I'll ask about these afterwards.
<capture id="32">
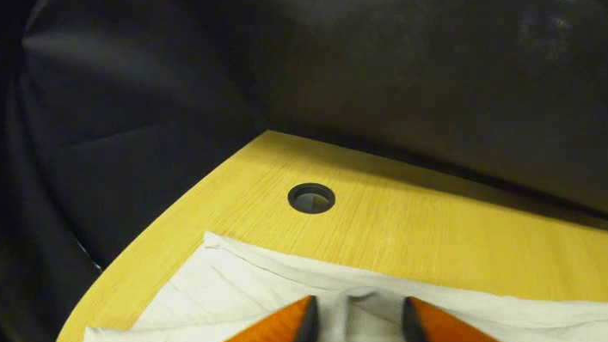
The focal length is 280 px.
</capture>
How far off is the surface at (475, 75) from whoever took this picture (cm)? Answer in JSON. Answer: {"value_cm": 21.0}
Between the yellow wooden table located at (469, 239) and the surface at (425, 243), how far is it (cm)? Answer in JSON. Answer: {"value_cm": 5.8}
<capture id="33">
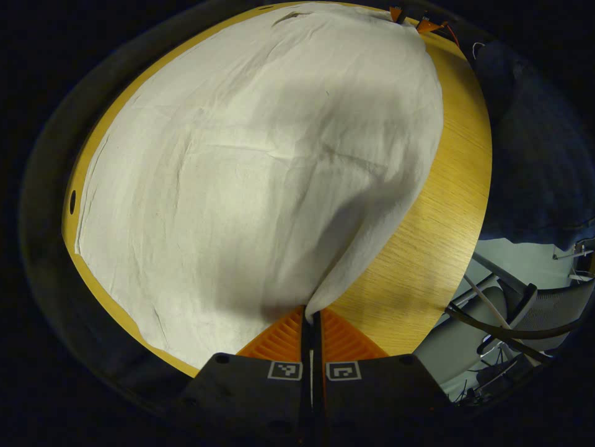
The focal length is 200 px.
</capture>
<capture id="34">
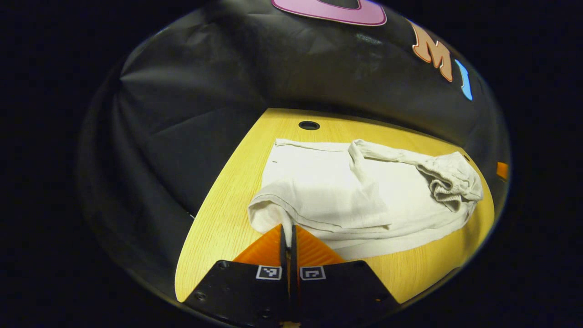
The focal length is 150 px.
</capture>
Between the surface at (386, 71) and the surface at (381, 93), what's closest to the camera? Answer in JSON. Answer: {"value": "surface at (386, 71)"}
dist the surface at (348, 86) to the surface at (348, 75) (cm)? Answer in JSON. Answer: {"value_cm": 3.6}
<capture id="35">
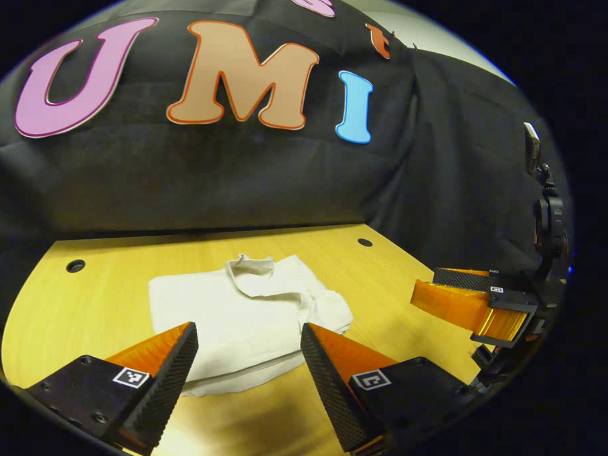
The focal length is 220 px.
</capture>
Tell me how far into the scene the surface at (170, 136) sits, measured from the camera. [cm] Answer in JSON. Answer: {"value_cm": 30.1}
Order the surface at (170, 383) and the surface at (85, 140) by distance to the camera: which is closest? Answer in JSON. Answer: {"value": "surface at (170, 383)"}
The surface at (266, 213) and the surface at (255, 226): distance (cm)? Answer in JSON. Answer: {"value_cm": 6.7}
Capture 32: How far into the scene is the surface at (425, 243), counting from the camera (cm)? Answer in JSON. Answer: {"value_cm": 26.2}
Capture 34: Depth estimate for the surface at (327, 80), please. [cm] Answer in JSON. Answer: {"value_cm": 31.7}
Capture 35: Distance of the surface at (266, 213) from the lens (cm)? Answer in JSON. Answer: {"value_cm": 54.1}
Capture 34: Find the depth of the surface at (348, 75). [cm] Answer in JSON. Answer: {"value_cm": 29.4}
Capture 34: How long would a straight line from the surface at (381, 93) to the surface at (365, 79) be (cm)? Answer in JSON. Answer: {"value_cm": 7.0}
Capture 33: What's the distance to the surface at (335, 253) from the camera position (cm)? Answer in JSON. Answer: {"value_cm": 12.0}
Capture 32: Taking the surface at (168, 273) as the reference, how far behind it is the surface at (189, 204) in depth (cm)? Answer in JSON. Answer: {"value_cm": 8.6}
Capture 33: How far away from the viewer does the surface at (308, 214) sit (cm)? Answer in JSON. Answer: {"value_cm": 11.9}
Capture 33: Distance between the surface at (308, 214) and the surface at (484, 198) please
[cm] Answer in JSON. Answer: {"value_cm": 13.5}
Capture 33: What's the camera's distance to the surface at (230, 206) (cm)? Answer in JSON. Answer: {"value_cm": 12.4}
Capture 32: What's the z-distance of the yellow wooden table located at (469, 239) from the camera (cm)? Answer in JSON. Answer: {"value_cm": 26.2}
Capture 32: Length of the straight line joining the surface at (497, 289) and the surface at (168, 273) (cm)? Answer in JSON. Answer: {"value_cm": 32.9}
